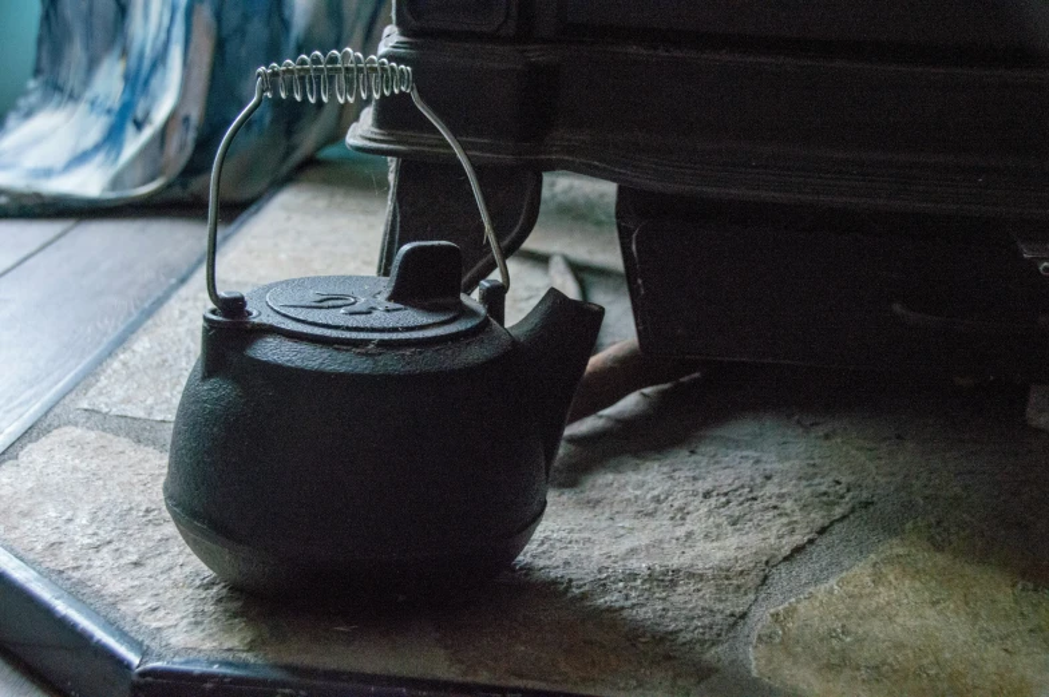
How much farther away does the stove leg at (458, 212) sit than the cast iron kettle at (369, 424)?
=> 20.2 cm.
What's the range from the camera to the round kettle base?
=> 82.3 cm.
Guess how far the kettle lid is from the lens.
=> 87.6 cm.
The kettle spout: less than 160 cm from camera?
=> Yes.
Find the depth of the surface at (816, 82).
=> 94.3 cm.
Distance of the surface at (915, 154) from the lens?
=> 94.9 cm.
What's the depth to the surface at (803, 285)?
=> 99.8 cm.
Where along the depth axis is the surface at (767, 119), counting from the camera?
=> 95.5 cm.
